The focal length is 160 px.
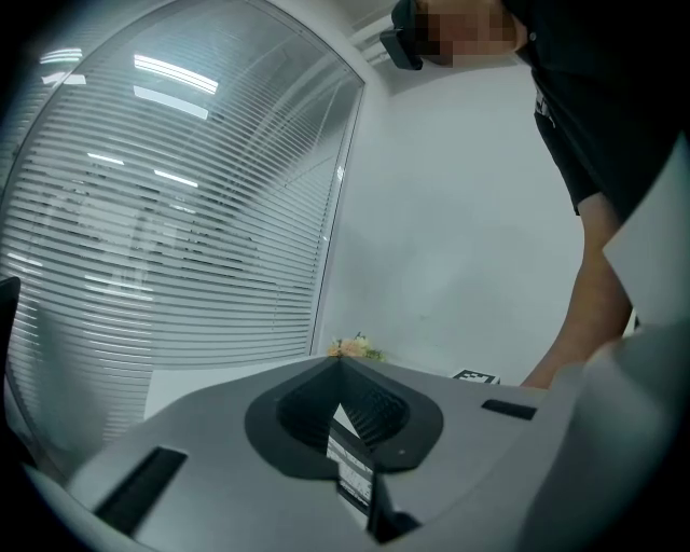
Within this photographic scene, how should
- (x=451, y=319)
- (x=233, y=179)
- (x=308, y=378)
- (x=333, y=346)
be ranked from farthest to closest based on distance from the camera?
(x=333, y=346), (x=451, y=319), (x=233, y=179), (x=308, y=378)

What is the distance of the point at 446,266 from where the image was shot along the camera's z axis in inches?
20.31

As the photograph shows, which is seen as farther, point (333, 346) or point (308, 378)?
point (333, 346)

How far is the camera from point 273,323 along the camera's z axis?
0.50m

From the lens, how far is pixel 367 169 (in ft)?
2.33

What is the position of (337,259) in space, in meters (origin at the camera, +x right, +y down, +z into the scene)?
(-0.029, -0.074, 0.709)

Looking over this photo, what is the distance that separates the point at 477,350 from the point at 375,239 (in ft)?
1.82

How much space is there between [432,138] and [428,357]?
952 mm

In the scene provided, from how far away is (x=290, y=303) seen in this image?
547mm

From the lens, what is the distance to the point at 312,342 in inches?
24.47

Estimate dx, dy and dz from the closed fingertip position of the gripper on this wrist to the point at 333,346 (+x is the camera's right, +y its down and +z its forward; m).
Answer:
(-0.051, 0.225, 0.500)

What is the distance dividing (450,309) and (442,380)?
1.744 ft

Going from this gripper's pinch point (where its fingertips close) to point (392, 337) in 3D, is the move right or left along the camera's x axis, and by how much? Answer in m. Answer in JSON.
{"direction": "right", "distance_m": 0.169}

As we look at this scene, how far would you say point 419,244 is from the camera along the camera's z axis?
0.57 metres

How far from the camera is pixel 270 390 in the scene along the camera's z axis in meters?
0.06

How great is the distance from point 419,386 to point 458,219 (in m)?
0.65

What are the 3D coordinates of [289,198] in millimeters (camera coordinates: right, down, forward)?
(-194, -273, 525)

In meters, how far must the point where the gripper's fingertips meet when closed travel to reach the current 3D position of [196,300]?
0.45

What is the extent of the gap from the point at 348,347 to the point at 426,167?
2.653ft

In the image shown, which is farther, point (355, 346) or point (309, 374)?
point (355, 346)

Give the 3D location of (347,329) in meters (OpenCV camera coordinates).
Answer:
(0.012, 0.218, 0.644)

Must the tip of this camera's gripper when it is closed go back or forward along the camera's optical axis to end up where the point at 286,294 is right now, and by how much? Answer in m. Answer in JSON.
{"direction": "forward", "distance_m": 0.425}

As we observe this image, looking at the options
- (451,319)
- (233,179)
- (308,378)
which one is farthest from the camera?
(451,319)

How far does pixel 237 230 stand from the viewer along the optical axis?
15.93 inches

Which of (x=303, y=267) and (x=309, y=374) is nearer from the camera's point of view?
(x=309, y=374)

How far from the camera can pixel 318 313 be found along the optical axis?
648mm

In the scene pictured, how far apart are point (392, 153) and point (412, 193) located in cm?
26.3
